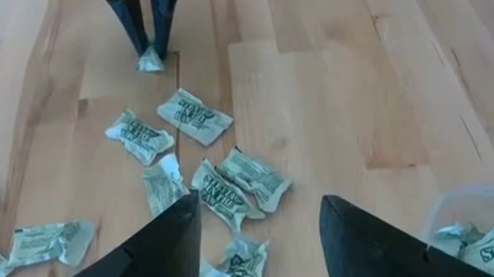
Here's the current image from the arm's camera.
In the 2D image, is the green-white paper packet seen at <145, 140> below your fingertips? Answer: no
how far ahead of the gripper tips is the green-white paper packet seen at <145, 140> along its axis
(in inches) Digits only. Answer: 7.3
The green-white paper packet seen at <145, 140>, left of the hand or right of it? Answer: left
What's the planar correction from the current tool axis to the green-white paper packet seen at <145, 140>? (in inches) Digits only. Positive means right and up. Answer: [-2.8, -1.8]
